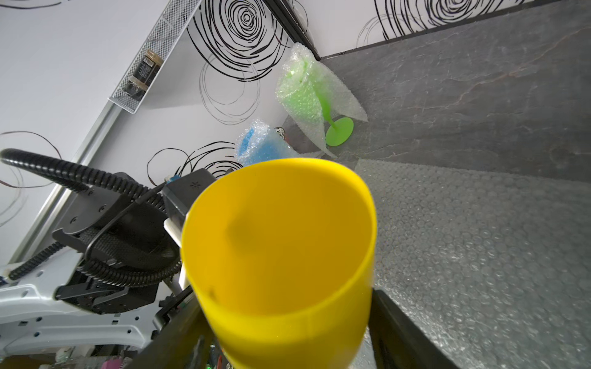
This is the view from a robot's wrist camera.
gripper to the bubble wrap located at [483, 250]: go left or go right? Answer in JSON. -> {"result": "right"}
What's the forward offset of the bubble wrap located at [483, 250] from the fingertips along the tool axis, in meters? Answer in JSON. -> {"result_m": 0.122}
